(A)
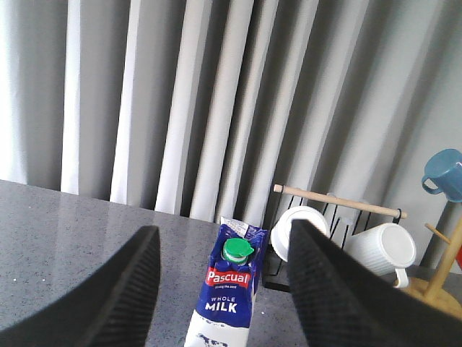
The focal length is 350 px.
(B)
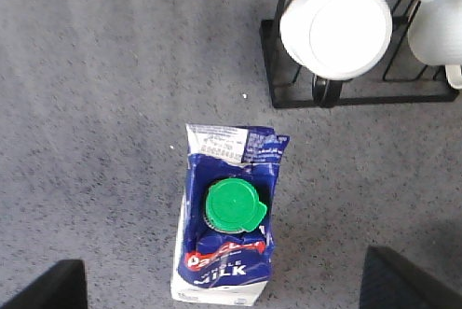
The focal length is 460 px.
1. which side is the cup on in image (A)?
Right
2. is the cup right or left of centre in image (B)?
Right
